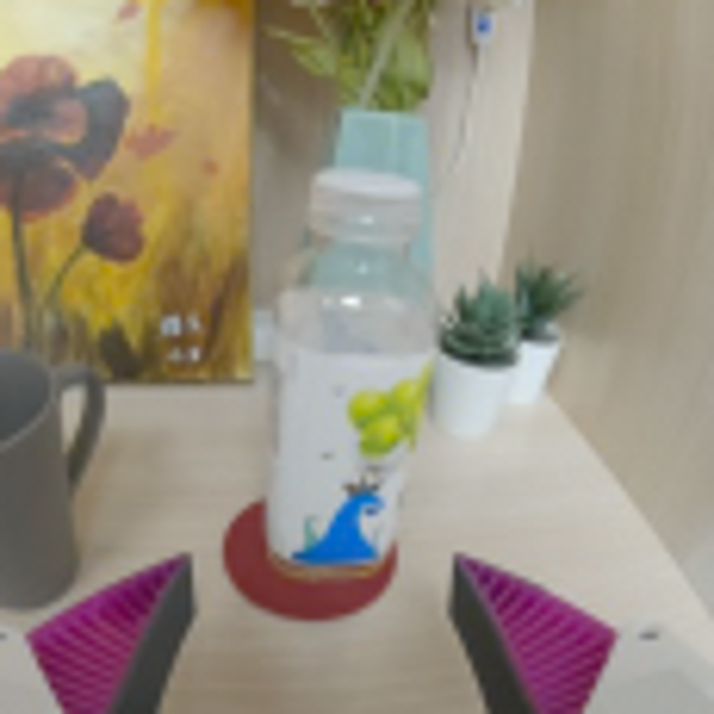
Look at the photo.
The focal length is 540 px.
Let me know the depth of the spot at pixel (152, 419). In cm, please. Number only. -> 35.5
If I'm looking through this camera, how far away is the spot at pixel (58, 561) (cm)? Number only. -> 20.7
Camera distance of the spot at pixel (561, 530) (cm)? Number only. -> 29.7
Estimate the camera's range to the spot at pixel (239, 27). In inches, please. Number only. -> 12.4
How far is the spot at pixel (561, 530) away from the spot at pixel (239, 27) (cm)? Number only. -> 38.5
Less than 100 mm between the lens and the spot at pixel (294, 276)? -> no
